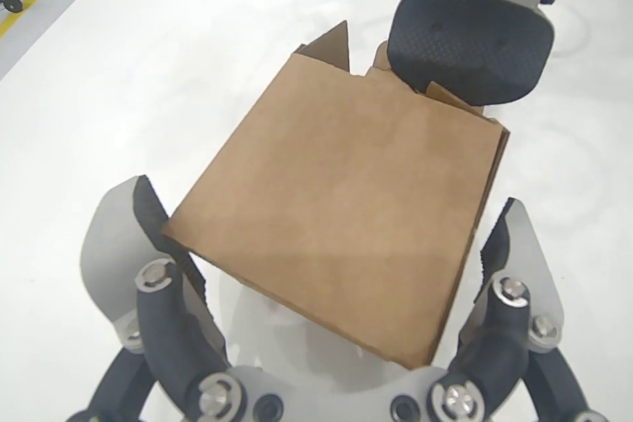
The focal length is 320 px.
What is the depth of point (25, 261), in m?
0.17
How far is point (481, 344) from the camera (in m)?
0.07
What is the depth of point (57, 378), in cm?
14.3
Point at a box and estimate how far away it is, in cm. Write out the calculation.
Location: (379, 173)
Edges: (243, 120), (465, 257)
Span in pixels = sqrt((465 - 243)^2 + (257 - 120)^2) = 261 px
True span ≈ 8.2 cm
Depth = focal length * true span / span in pixels = 320 * 8.2 / 261 = 10.1 cm
